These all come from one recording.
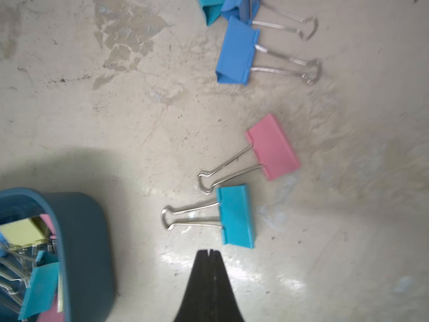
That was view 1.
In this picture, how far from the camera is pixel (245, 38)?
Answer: 17.4 cm from the camera.
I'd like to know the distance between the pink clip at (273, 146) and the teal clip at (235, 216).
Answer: 6.9 cm
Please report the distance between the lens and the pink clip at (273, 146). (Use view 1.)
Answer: Approximately 16.7 cm.
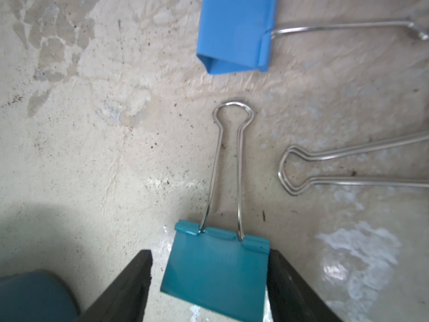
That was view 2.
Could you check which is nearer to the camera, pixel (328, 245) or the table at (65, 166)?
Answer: Pixel (328, 245) is the nearer one.
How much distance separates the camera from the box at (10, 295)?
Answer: Approximately 12.1 cm.
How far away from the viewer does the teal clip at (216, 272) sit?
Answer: Its depth is about 8.8 cm.
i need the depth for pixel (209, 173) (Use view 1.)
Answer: Estimated at 18.9 cm.
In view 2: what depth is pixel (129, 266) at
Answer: It's about 7.9 cm away.
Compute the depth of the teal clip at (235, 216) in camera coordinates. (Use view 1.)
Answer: Depth: 16.8 cm.
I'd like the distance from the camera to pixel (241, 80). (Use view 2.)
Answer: Maybe 9.6 cm.
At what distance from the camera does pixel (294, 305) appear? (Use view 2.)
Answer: The depth is 6.8 cm.
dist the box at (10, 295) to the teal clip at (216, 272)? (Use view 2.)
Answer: That's roughly 15.1 cm.
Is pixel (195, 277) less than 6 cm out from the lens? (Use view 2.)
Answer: no
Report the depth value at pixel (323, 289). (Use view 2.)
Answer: Close to 9.3 cm.
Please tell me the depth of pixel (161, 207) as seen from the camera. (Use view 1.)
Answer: About 19.7 cm.
